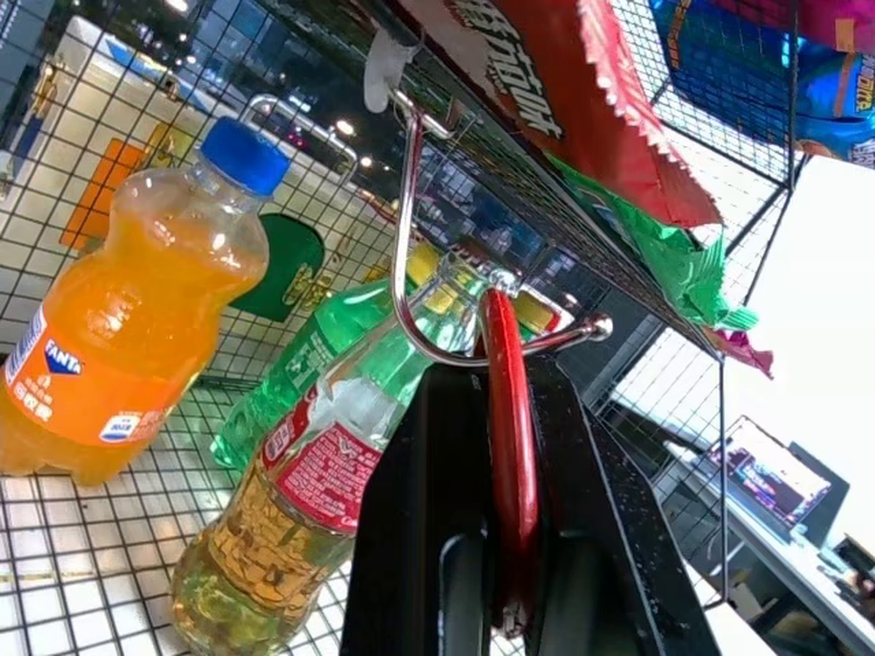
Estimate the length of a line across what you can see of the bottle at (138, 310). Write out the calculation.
True size ≈ 15.7 cm
Edges: (29, 472), (257, 136)
Size in pixels = √((257 - 29)² + (472 - 136)²) = 406 px
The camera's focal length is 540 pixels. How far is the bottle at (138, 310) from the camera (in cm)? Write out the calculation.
Distance = focal length × true size / size in pixels = 540 × 15.7 / 406 = 20.9 cm
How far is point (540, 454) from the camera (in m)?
0.06
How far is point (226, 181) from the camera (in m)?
0.19
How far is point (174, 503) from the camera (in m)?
0.25
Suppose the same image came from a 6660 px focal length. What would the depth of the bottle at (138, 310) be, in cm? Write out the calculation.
Distance = focal length × true size / size in pixels = 6660 × 15.7 / 406 = 257.5 cm
